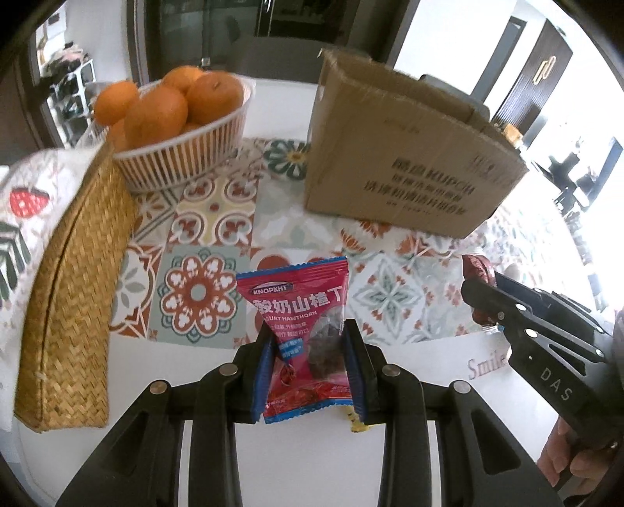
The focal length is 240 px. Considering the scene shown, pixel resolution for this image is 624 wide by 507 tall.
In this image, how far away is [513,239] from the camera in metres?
0.343

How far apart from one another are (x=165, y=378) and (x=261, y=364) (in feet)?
0.471

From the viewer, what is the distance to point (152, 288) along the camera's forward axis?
195mm

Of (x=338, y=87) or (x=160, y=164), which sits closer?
(x=338, y=87)

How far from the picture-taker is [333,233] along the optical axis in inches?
10.22

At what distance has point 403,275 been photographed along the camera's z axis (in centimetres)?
25.1

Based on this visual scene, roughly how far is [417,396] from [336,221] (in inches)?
8.88

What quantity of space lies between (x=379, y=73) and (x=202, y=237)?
291 millimetres

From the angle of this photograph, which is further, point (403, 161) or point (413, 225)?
point (413, 225)

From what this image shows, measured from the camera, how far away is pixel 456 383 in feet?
0.211

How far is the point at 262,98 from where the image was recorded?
1.301ft

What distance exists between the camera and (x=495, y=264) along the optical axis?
29.5cm

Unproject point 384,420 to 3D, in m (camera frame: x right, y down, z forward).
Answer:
(0.025, 0.051, 0.065)

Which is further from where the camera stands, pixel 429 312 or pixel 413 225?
pixel 413 225

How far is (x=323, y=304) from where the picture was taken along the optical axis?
114mm

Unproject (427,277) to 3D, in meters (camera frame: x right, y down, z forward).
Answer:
(0.137, 0.014, 0.256)

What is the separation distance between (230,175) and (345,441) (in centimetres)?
31.5
